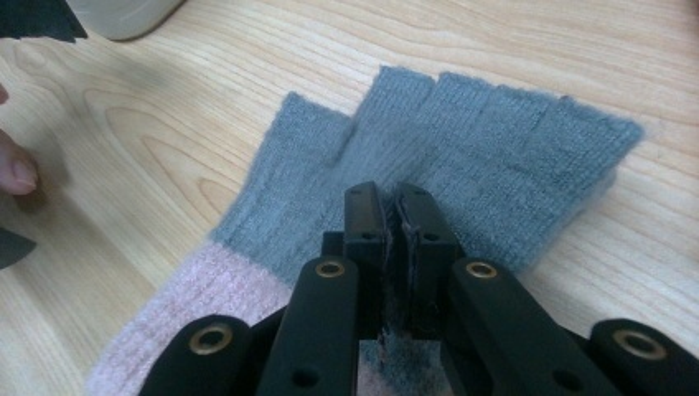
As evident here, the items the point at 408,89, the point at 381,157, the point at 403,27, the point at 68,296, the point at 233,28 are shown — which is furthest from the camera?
the point at 233,28

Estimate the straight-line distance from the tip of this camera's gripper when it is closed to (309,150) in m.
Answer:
0.035

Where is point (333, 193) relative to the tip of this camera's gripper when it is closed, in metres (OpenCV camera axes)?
(-0.014, -0.008, 0.000)

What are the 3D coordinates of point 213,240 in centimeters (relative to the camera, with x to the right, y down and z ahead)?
(-5.7, 1.8, 15.1)

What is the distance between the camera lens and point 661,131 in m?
0.135

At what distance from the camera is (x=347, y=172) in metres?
0.115

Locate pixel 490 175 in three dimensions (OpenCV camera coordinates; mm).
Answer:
(39, -6, 98)

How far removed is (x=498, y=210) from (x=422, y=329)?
4.0 centimetres

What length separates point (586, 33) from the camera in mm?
161

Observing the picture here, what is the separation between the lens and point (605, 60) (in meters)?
0.153

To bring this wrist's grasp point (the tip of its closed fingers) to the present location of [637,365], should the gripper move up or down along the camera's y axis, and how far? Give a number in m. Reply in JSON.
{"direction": "down", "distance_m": 0.017}

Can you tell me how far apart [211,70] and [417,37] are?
11.4 centimetres

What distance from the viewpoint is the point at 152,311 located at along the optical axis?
0.139m

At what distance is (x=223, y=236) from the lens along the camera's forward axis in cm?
14.6

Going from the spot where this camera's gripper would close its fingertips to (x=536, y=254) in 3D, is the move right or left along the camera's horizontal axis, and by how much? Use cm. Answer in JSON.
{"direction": "right", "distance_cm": 4.5}

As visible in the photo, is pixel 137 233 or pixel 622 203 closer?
pixel 622 203

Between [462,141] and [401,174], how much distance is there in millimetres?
21

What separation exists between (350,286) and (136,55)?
9.12 inches

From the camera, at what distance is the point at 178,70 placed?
0.681ft

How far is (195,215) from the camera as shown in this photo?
0.532ft

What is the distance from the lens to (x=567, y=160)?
0.090 metres

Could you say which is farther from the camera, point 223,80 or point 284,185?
point 223,80

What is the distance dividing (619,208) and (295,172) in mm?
115

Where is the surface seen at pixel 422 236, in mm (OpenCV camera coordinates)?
(15, 8, 71)

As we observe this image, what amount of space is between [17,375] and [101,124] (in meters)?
0.127

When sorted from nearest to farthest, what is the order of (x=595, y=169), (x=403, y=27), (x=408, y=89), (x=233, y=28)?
(x=595, y=169), (x=408, y=89), (x=403, y=27), (x=233, y=28)

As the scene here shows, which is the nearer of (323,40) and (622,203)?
(622,203)
